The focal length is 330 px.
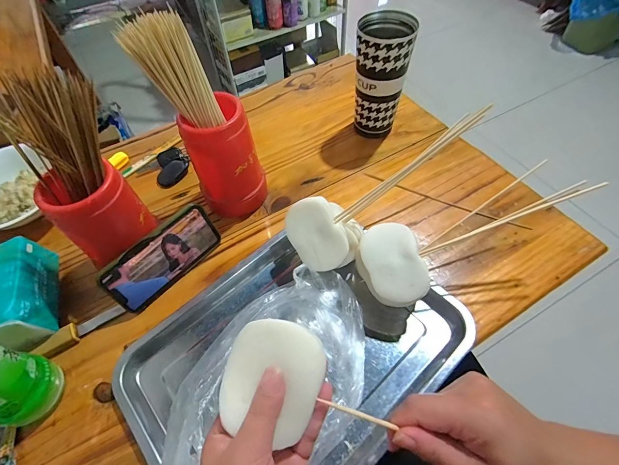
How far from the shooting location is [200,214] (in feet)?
1.39

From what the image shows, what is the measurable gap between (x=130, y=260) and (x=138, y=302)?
0.181 ft

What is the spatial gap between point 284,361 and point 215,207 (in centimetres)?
31.1

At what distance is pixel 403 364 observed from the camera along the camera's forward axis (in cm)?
36.8

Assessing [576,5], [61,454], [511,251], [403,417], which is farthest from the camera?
[576,5]

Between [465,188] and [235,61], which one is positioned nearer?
[465,188]

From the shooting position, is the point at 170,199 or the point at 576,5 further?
the point at 576,5

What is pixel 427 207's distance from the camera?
488 mm

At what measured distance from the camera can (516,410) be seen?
0.737ft

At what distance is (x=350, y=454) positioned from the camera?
0.32 metres

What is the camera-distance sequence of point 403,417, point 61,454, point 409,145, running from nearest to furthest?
point 403,417 → point 61,454 → point 409,145

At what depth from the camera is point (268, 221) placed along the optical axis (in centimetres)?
47.8

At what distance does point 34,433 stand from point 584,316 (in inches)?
73.24

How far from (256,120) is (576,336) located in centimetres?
172.5

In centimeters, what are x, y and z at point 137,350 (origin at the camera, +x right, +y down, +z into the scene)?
(-19.7, 13.4, 36.5)

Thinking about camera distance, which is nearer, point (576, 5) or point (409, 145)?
point (409, 145)

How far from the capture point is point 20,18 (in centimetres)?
84.2

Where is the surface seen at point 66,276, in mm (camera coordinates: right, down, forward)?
(-340, 61, 444)

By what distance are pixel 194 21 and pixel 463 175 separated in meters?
2.05

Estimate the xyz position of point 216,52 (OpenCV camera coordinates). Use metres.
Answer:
(-0.426, -0.819, 1.472)

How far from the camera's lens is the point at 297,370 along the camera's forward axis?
21.3 cm

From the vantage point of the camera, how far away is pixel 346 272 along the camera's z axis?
42.4 centimetres

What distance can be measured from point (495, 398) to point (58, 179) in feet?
1.42
